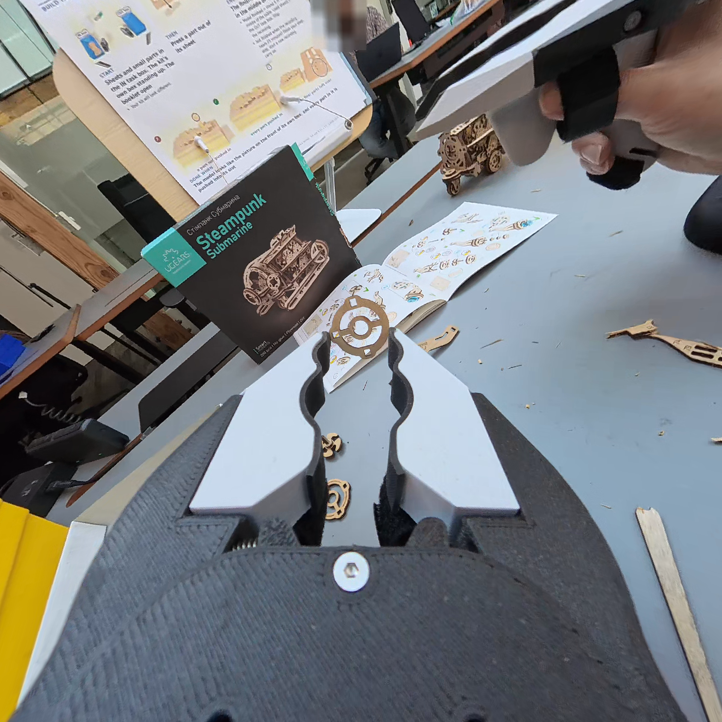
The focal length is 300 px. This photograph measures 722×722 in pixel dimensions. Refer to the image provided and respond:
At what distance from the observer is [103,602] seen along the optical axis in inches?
1.98

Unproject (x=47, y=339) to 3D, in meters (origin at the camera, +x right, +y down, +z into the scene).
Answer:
(-1.529, -0.107, 1.478)

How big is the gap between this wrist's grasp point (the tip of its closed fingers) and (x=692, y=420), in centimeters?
18.6

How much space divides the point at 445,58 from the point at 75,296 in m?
4.178

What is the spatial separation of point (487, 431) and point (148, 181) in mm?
466

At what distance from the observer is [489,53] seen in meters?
0.181

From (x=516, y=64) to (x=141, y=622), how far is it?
24.0cm

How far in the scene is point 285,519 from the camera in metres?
0.071

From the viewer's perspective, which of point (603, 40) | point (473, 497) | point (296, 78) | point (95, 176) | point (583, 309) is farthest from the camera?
point (95, 176)

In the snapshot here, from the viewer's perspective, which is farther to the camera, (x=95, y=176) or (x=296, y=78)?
(x=95, y=176)

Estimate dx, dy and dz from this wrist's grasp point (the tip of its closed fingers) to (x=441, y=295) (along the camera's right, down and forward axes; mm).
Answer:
(86, -55, 167)

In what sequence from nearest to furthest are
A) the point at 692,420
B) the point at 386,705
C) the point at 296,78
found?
the point at 386,705, the point at 692,420, the point at 296,78

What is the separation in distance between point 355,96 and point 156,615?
1.887 feet

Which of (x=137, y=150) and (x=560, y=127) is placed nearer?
(x=560, y=127)

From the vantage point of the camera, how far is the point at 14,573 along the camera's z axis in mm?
265

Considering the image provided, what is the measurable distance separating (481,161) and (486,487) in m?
0.497

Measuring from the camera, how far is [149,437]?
1.338 feet

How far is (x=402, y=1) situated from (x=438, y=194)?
3.778m

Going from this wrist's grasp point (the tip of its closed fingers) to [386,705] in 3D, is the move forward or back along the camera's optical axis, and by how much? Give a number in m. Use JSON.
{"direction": "back", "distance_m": 0.115}

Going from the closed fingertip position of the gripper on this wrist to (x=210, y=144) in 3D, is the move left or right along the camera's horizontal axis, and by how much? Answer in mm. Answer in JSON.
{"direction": "left", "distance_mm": 189}

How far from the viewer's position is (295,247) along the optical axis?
1.193 ft

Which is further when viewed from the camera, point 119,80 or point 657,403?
point 119,80

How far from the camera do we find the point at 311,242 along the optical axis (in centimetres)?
37.2

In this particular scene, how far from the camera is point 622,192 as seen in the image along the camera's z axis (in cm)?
29.9

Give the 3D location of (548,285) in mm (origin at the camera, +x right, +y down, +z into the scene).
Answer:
(165, -67, 267)

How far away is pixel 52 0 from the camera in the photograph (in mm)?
311

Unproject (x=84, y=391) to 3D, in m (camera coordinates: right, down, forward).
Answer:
(-2.631, 0.292, 2.885)
